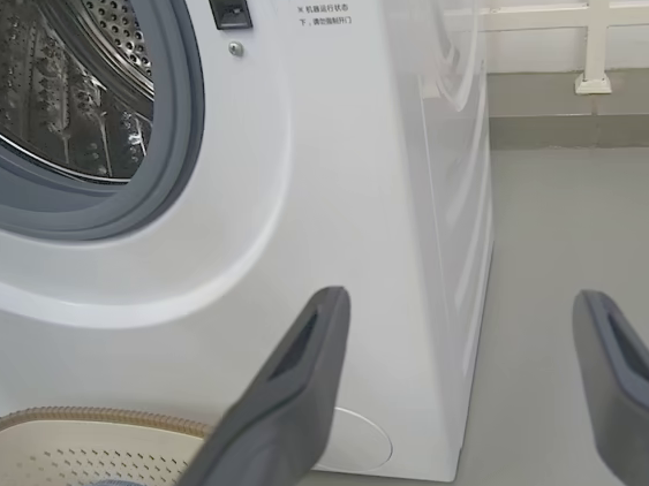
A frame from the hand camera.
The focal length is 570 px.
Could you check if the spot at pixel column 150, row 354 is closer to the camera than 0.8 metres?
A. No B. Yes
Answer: B.
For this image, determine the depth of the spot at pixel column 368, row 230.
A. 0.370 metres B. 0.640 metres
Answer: A.
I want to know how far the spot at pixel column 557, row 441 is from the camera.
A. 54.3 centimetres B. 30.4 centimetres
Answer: A.
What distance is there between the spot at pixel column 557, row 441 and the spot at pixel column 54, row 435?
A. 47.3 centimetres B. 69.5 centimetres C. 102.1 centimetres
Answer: A.
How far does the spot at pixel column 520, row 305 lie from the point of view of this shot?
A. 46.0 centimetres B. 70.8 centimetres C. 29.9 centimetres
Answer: B.
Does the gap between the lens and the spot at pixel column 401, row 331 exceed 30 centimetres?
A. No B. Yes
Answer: B.
